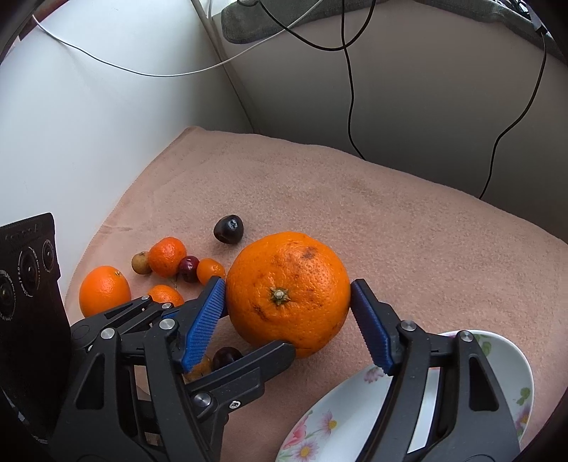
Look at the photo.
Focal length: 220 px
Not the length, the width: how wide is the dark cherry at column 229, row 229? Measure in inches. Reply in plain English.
That'd be about 1.1 in.
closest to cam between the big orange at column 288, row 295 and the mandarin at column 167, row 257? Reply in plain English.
Closer: the big orange
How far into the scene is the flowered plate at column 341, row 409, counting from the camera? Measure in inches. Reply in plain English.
Somewhere near 3.4 in.
